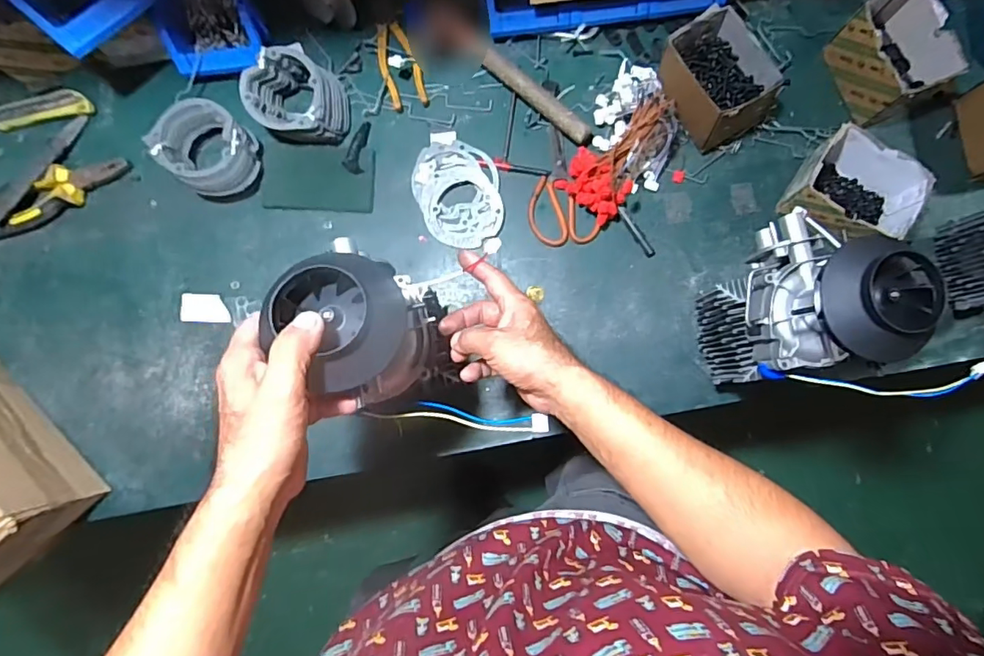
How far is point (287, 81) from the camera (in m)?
0.667
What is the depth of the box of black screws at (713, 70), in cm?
73.4
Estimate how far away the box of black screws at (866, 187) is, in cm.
72.9
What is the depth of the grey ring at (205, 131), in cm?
69.8
